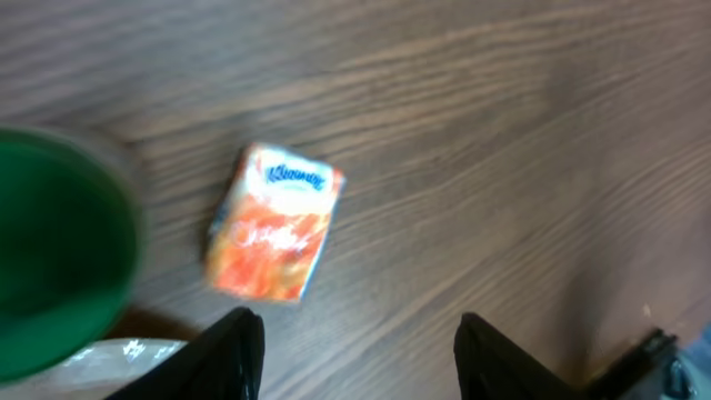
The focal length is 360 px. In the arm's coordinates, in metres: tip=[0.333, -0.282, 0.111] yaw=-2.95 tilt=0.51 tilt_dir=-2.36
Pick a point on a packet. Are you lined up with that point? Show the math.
Packet: pixel (272, 220)
Where the gripper would land: (277, 239)
Offset right in the picture ≈ -0.002 m
Offset up in the picture ≈ 0.011 m
Picture right, in the arm's axes = (cos(yaw), sin(yaw)) = (cos(-2.95), sin(-2.95)) = (-0.982, -0.190)
Picture up, in the arm's axes = (-sin(yaw), cos(yaw)) = (0.190, -0.982)
Move = offset right × picture right + offset up × picture up = -0.002 × (-0.982, -0.190) + 0.011 × (0.190, -0.982) = (0.004, -0.010) m
Goal = tip + move = (0.333, -0.282) + (0.004, -0.010) = (0.337, -0.292) m
Distance to move = √(0.004² + (-0.010)²) = 0.011 m
Lined up (within 0.02 m)? 0.011 < 0.02, so yes
